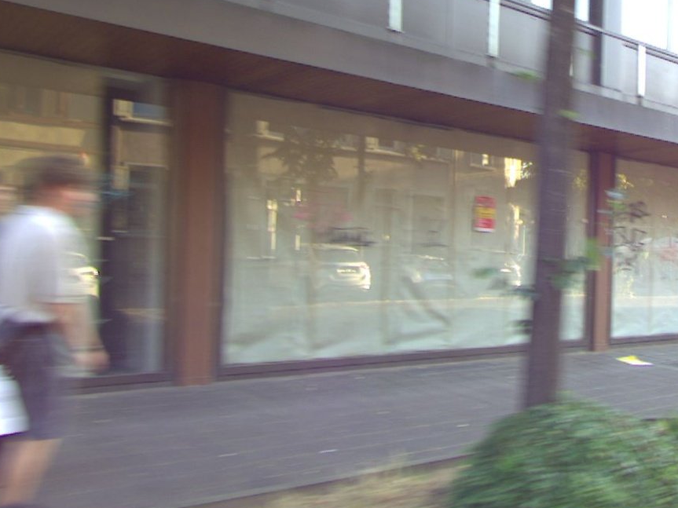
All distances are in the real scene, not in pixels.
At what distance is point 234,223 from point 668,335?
7.47m

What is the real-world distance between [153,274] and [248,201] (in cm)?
111

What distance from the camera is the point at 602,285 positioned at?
423 inches

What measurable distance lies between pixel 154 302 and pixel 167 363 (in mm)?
581

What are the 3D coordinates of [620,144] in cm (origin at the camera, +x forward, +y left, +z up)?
(1033, -385, 145)

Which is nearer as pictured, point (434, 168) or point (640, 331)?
point (434, 168)

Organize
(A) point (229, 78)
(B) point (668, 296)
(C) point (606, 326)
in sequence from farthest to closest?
1. (B) point (668, 296)
2. (C) point (606, 326)
3. (A) point (229, 78)

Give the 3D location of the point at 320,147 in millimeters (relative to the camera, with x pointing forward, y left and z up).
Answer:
(8277, 183, 1075)

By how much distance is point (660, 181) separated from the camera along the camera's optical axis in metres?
11.6

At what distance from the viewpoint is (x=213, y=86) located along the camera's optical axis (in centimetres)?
754

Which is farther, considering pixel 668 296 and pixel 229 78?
pixel 668 296

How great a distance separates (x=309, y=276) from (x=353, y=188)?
1.07m

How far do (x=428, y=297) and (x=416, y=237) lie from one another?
0.69 metres

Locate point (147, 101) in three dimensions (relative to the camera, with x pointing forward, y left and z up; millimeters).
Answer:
(7731, 1805, 1393)

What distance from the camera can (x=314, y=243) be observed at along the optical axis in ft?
27.0

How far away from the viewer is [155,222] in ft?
24.7

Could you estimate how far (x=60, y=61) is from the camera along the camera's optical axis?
22.4ft

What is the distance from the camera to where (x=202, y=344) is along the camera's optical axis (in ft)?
24.5

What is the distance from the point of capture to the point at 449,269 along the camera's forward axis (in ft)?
30.3

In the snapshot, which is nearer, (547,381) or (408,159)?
(547,381)

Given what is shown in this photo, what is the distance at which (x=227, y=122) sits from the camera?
7.63 metres

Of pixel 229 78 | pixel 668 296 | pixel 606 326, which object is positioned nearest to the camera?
pixel 229 78

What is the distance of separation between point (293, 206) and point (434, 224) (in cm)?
189
